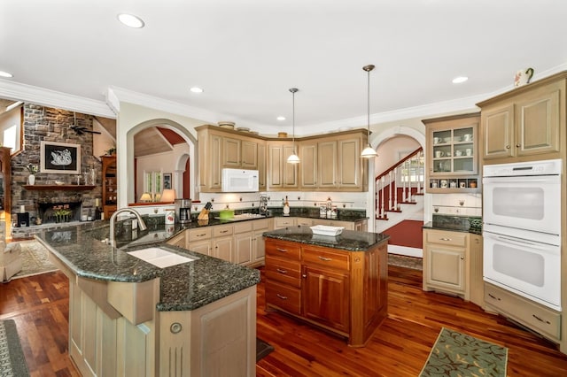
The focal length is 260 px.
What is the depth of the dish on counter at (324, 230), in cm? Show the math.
Edge pixels: (309, 227), (343, 230)
Actual size: about 37.0 cm
Size in the image = sqrt((343 - 309)^2 + (230 - 227)^2) = 34 px
Distance = focal length * actual size / size in the image = 260 * 37.0 / 34 = 282.9 cm
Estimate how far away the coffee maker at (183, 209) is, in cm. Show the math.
Edge pixels: (183, 198), (183, 223)
Actual size: about 39.2 cm
Size in the image = 223 - 198 = 25 px
Distance = focal length * actual size / size in the image = 260 * 39.2 / 25 = 407.7 cm
